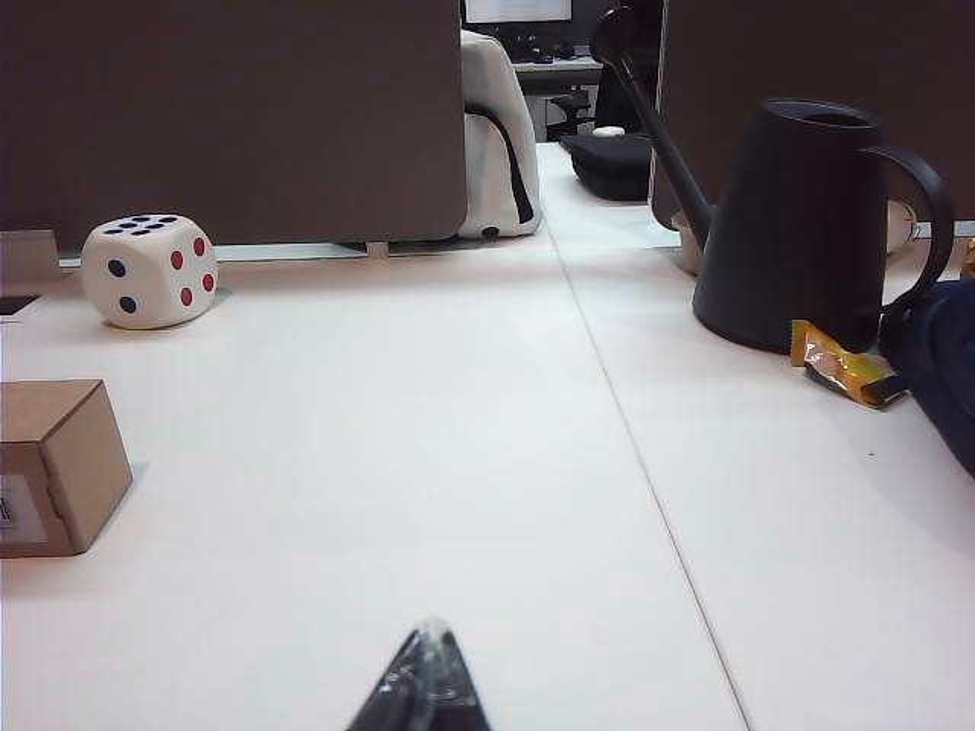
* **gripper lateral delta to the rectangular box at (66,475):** Left: 203mm
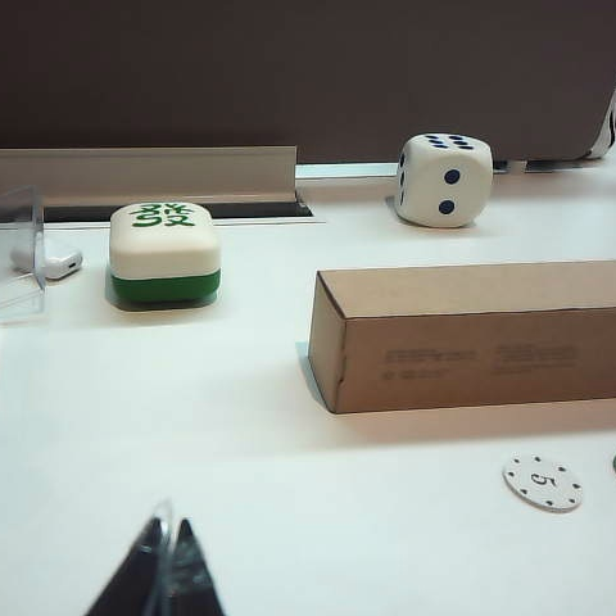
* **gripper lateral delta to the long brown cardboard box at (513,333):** Right: 175mm
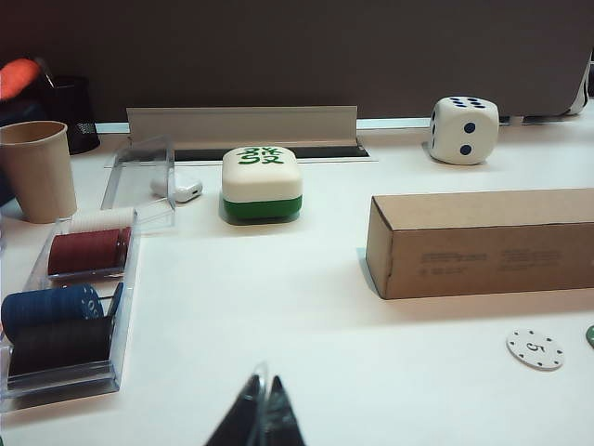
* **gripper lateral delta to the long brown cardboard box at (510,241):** Right: 172mm
